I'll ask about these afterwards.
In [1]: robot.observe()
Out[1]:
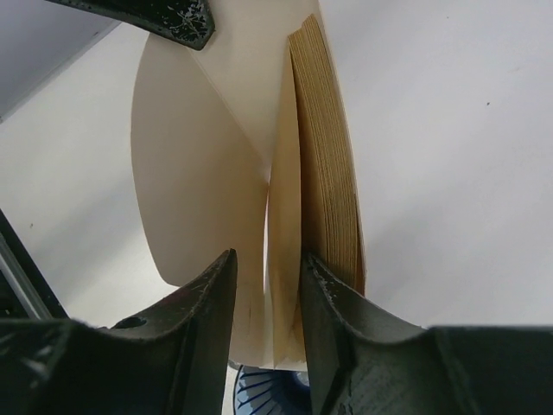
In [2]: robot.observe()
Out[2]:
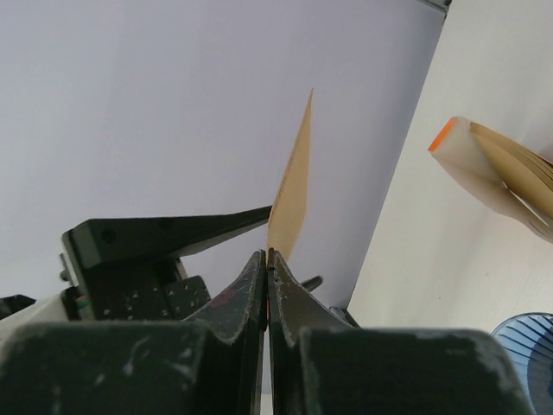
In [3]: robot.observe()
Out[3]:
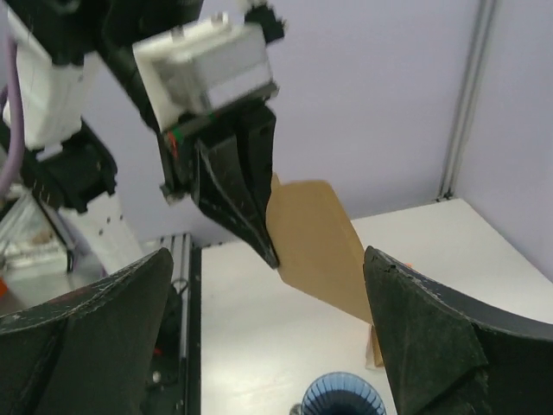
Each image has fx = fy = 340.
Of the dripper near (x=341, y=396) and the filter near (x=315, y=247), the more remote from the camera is the dripper.
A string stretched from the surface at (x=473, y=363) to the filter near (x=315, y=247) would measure 0.136 m.
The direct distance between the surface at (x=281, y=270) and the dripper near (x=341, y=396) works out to 0.258 m.
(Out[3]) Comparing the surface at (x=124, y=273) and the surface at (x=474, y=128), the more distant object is the surface at (x=474, y=128).
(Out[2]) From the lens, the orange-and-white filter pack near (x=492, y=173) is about 0.422 m away.
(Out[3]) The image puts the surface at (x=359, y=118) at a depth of 0.802 m.
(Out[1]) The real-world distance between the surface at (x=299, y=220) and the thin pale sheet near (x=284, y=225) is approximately 0.010 m.
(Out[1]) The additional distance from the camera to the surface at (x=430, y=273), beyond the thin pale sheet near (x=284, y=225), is 0.219 m.
